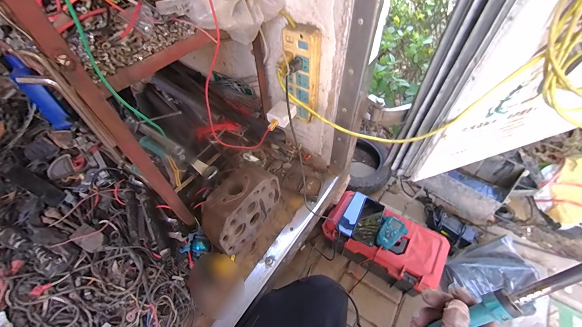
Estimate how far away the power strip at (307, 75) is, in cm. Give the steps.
Edges: (301, 24), (301, 119)
Actual size ≈ 21.8 cm
Size in pixels = 119 - 24 = 95 px
Focal length ≈ 250 px
Depth = focal length * actual size / size in pixels = 250 * 21.8 / 95 = 57.4 cm
